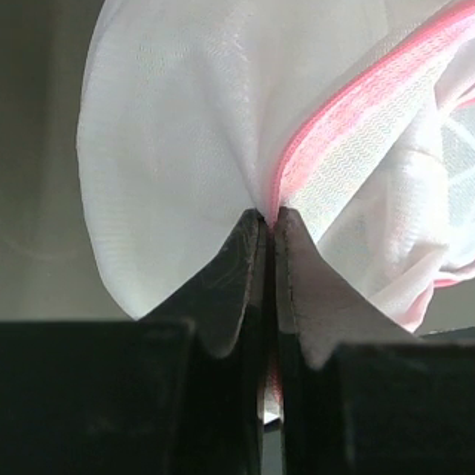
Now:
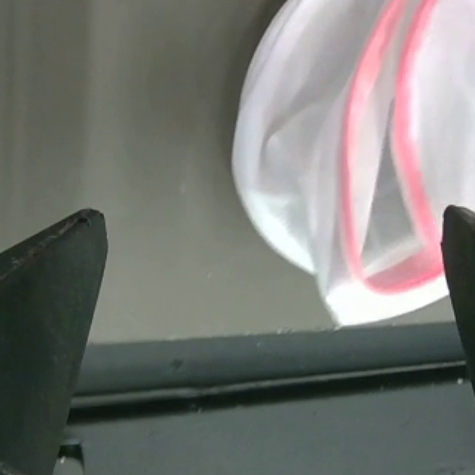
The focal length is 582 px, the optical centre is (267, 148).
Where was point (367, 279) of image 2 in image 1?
hidden
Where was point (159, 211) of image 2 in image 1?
hidden
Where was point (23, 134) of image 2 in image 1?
out of view
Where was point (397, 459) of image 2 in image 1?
out of view
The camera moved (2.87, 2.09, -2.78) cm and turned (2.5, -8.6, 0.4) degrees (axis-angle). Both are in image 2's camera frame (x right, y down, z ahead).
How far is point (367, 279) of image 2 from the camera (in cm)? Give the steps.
In image 1: hidden, so can't triangulate
Estimated depth ≈ 22.7 cm
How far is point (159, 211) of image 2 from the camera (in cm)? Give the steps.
In image 1: hidden, so can't triangulate
Estimated depth ≈ 26.5 cm
